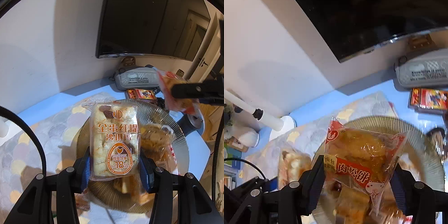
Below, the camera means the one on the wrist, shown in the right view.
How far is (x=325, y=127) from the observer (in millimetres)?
404

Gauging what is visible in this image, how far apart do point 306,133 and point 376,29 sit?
0.35 metres

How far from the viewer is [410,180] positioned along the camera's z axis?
73 millimetres

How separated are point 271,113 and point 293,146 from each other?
0.21 meters

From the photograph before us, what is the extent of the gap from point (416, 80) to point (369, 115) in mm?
149

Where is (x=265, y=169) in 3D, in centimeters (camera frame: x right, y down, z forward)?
(-29.4, 22.2, 47.5)

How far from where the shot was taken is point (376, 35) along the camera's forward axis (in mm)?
218

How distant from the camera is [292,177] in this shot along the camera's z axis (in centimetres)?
16.4

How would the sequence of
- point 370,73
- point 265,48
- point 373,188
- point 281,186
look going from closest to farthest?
point 373,188 → point 281,186 → point 265,48 → point 370,73

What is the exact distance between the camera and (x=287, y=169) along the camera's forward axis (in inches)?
6.72

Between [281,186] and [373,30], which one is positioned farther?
[373,30]

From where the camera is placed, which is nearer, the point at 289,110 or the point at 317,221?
the point at 317,221

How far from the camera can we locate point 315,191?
81 mm

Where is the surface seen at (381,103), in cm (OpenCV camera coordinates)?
(11.8, -2.4, 34.6)

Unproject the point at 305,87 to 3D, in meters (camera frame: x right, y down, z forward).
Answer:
(-0.104, -0.083, 0.462)

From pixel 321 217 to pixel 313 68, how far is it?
391 mm

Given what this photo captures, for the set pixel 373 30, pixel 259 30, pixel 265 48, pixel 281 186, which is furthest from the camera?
pixel 265 48

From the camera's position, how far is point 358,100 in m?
0.40

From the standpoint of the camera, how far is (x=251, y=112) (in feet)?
1.40

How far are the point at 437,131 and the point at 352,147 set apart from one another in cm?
23.1

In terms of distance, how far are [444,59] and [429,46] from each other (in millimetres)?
72

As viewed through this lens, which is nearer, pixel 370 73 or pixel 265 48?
pixel 265 48

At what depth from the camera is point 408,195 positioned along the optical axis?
60 mm
